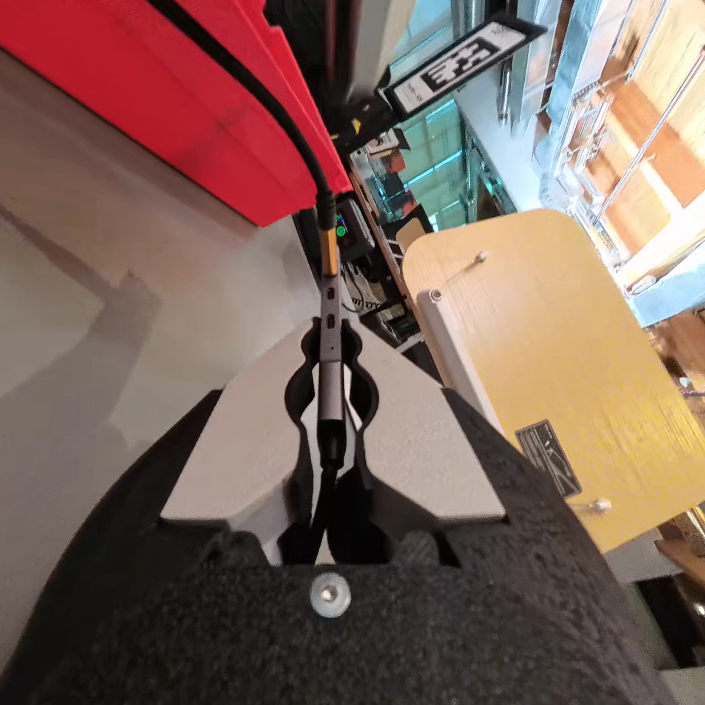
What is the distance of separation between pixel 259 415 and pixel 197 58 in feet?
0.683

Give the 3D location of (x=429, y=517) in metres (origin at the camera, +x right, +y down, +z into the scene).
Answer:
(0.014, 0.031, 0.064)

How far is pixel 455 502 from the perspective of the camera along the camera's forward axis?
66 millimetres

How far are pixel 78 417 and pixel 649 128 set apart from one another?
16.671ft

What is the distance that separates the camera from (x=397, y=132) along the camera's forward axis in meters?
3.370

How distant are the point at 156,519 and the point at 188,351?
139mm

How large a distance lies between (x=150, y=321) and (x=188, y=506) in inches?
5.28

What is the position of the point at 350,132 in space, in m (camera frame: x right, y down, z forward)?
(-0.009, -0.605, 0.955)

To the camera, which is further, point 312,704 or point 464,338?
point 464,338

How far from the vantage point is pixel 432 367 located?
1853 mm

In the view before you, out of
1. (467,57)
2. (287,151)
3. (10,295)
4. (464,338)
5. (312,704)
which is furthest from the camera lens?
(467,57)

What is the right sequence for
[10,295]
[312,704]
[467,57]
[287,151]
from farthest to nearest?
1. [467,57]
2. [287,151]
3. [10,295]
4. [312,704]

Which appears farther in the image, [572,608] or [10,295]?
[10,295]

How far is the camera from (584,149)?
13.475 ft

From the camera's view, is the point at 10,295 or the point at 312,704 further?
the point at 10,295

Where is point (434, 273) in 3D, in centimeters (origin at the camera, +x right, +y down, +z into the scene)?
(8.5, -8.2, 36.4)

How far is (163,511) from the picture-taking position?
6.2 cm

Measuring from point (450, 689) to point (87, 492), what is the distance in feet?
0.406

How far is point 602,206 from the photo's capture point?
4334mm

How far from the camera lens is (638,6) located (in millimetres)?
3231

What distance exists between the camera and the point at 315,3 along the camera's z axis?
0.850 m

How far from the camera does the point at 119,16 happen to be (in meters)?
0.155

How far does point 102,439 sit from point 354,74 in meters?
0.143
